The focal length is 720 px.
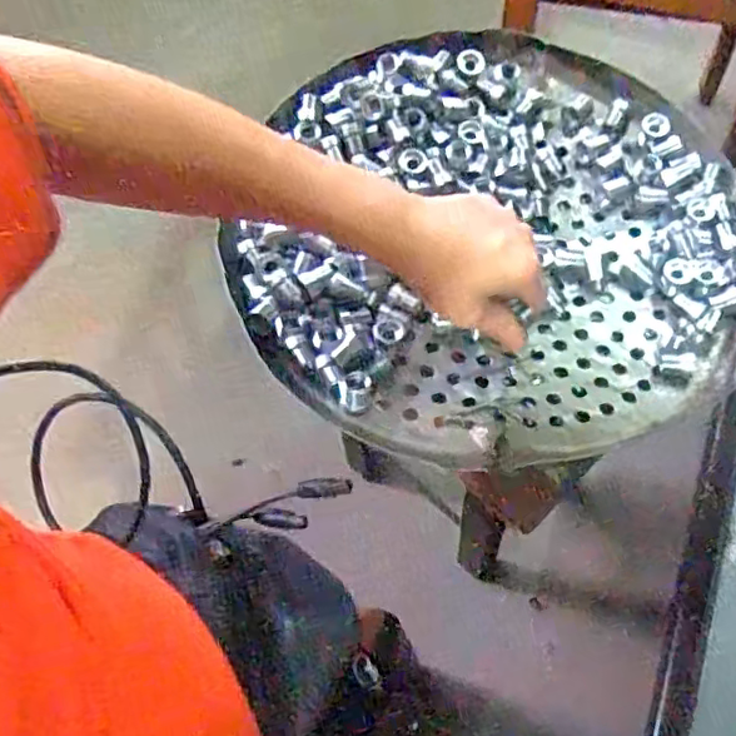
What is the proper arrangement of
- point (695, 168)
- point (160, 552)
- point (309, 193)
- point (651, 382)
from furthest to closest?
point (695, 168), point (651, 382), point (160, 552), point (309, 193)

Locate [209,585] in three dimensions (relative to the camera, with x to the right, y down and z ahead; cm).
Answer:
(-9.5, 13.2, 44.5)

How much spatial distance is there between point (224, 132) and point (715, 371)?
13.81 inches

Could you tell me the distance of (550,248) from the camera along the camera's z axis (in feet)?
1.781

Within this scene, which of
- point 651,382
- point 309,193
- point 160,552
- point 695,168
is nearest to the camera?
point 309,193

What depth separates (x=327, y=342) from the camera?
487mm

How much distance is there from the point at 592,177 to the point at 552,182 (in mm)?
35

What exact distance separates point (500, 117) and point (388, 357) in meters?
0.249

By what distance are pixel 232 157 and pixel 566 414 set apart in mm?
256

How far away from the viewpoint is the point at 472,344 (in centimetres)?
51.4

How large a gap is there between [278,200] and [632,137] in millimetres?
336

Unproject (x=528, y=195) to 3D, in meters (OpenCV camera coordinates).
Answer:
(0.127, -0.135, 0.567)

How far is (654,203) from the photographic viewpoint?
0.559 metres

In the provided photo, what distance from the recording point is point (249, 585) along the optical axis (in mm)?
450

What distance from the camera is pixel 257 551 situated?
45.3 centimetres

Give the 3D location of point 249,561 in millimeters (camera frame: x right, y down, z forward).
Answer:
(-72, 120, 451)

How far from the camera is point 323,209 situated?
0.405m

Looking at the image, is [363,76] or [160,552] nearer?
[160,552]

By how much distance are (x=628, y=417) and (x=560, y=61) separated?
0.323 meters

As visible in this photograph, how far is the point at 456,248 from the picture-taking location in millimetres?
414

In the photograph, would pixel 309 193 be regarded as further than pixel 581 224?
No

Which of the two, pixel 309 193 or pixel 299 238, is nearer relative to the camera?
pixel 309 193

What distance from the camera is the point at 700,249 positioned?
0.518 m
